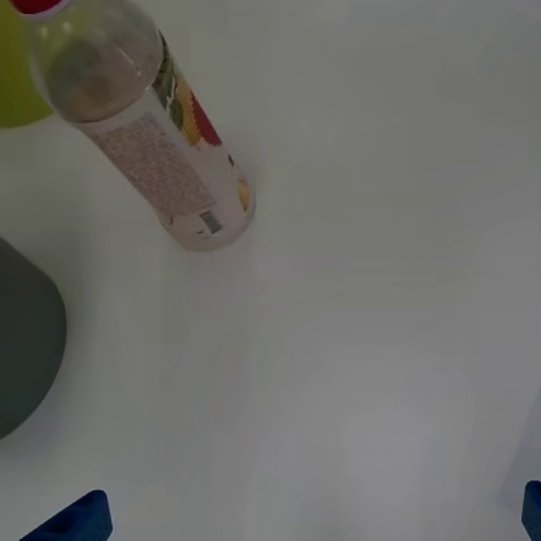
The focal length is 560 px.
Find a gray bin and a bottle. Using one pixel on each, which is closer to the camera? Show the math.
Gray bin: at (14, 345), depth ≈ 35.4 cm
Bottle: at (140, 120), depth ≈ 27.9 cm
Depths: 27.9 < 35.4
Closer to the camera: bottle
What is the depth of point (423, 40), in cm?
41.1
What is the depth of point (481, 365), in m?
0.336
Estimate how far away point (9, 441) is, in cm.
39.3
